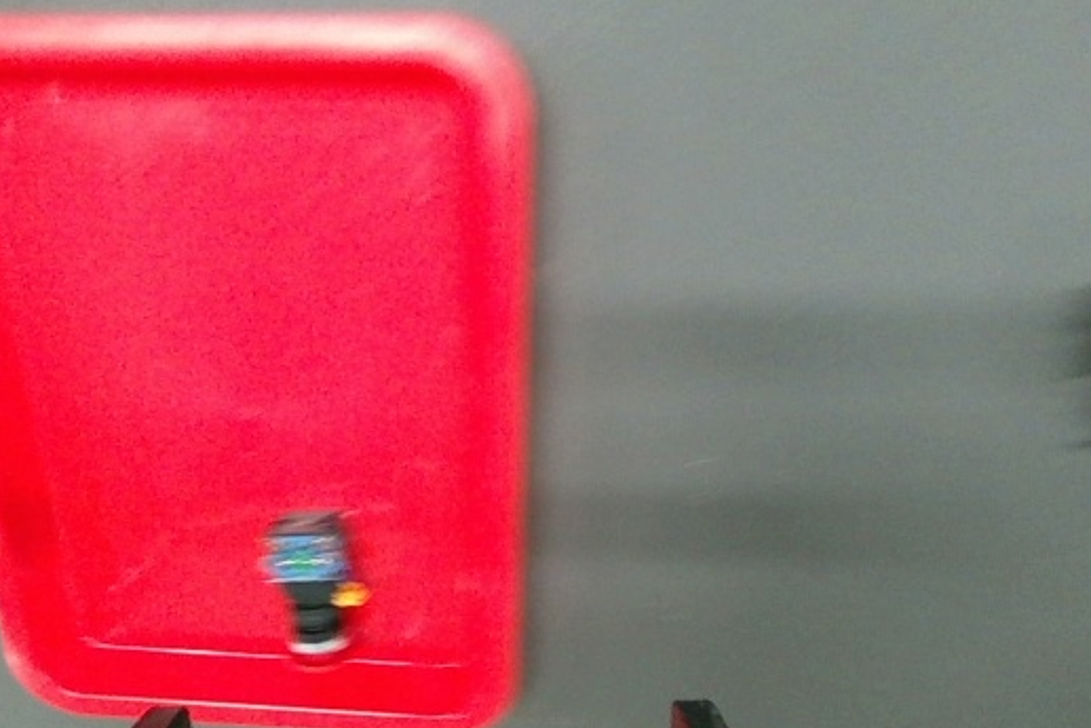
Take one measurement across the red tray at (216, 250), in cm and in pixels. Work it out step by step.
Real span ~ 32.8 cm
Edge pixels: (201, 17), (201, 718)
Span in the image = 718 - 17 = 701 px
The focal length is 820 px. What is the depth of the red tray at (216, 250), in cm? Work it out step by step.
Distance from the camera = focal length * real span / span in the image = 820 * 32.8 / 701 = 38.4 cm
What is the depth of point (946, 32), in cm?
30.2
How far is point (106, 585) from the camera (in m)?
0.422
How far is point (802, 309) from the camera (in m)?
0.344
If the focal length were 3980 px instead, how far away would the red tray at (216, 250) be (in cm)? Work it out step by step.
Distance from the camera = focal length * real span / span in the image = 3980 * 32.8 / 701 = 186.2 cm
